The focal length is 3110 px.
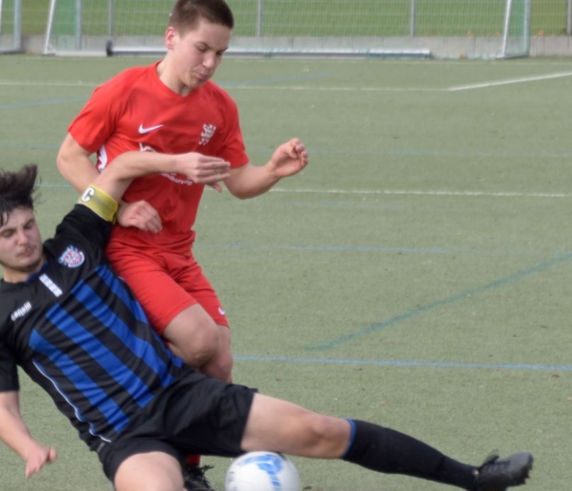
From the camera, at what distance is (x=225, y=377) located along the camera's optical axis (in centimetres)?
1053

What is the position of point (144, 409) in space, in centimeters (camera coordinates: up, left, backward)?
(-50, 43, -947)

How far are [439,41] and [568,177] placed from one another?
93.2 ft

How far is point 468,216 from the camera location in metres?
20.8

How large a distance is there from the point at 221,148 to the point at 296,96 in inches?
1022

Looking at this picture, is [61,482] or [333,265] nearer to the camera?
[61,482]

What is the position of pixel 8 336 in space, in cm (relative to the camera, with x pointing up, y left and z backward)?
(-28, 84, -935)

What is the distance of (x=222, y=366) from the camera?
410 inches

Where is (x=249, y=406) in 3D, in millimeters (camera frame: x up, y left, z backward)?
(-490, 112, -9457)

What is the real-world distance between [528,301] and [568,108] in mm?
18124

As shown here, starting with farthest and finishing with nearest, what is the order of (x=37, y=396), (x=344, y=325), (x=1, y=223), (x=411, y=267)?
(x=411, y=267), (x=344, y=325), (x=37, y=396), (x=1, y=223)

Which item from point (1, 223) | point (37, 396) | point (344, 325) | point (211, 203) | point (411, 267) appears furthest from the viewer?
point (211, 203)

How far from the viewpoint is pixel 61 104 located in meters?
35.3

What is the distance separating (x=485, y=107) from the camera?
34.1 m

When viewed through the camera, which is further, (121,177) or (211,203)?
(211,203)

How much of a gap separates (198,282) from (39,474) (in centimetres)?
95

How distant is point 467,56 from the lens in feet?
170

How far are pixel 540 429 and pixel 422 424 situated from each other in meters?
0.44

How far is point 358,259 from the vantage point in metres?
18.0

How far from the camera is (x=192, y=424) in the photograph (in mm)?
9400

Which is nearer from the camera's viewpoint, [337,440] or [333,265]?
[337,440]

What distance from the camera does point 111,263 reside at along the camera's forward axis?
10.3 m

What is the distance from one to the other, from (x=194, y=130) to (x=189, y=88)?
0.47ft
